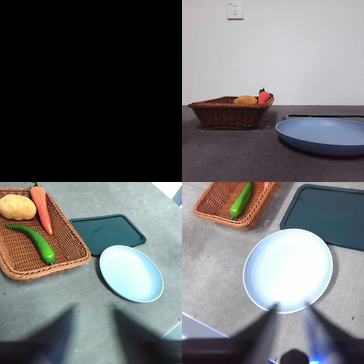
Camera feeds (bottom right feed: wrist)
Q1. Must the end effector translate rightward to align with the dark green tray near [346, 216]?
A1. Yes

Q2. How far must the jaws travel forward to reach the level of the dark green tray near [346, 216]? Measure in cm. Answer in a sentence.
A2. In the gripper's forward direction, the gap from the tips to the dark green tray near [346, 216] measures 32.4 cm.

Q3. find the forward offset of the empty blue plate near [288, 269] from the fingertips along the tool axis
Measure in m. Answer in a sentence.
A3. The remaining forward travel before the fingers are even with the empty blue plate near [288, 269] is 0.263 m.

